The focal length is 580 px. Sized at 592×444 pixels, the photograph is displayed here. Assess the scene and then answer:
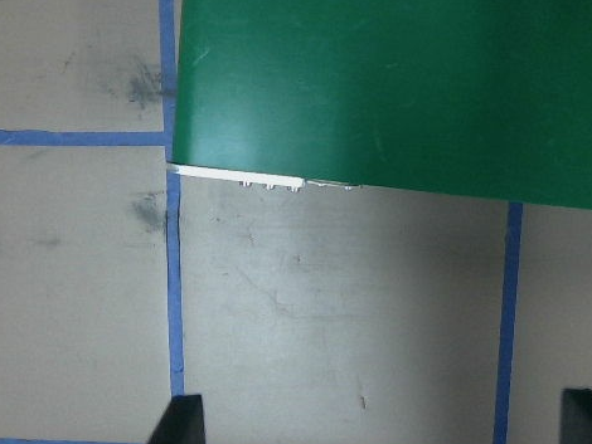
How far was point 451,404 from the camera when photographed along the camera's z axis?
436 mm

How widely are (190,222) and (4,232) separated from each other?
137 mm

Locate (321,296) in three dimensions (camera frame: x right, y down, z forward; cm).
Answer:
(1.9, 5.4, 42.8)

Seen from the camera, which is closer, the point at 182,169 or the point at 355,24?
the point at 355,24

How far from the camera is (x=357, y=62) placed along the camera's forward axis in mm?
327

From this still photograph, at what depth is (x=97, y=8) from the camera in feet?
1.31

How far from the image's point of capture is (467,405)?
43.5 centimetres

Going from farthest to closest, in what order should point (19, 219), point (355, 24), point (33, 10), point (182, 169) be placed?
point (19, 219)
point (33, 10)
point (182, 169)
point (355, 24)

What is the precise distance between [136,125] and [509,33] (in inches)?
10.01

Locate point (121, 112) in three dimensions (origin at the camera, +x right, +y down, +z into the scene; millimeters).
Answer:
(-122, -77, 414)

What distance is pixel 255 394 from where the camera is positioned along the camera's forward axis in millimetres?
448

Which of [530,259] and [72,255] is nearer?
[530,259]

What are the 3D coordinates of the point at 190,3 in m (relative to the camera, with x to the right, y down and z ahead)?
(-0.059, -0.124, 0.327)

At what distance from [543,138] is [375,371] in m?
0.21

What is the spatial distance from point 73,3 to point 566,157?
13.26 inches

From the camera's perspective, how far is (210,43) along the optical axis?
0.33m

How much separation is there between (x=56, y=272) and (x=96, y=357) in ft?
0.23

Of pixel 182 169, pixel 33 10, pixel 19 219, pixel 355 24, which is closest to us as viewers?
pixel 355 24

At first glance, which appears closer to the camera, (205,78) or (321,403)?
(205,78)

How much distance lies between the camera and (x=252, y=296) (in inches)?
17.02

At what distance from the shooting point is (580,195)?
0.33 meters

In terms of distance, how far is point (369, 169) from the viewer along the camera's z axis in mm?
335
